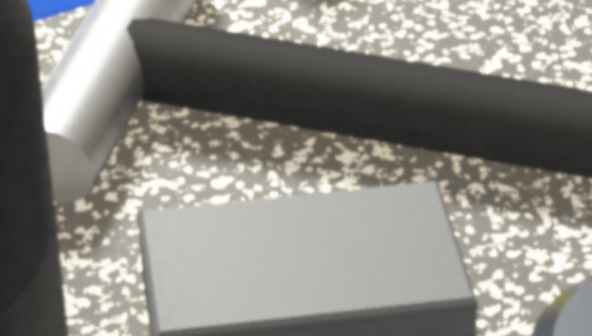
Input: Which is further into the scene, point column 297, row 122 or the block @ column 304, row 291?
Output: point column 297, row 122
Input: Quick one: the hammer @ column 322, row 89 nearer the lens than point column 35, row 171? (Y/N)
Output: N
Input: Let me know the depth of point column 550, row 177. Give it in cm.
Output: 56.0 cm
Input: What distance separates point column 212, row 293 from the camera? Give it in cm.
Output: 48.6 cm
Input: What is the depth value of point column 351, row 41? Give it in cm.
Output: 61.2 cm
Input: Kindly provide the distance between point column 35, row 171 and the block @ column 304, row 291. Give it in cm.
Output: 19.3 cm
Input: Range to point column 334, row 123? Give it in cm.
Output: 56.2 cm
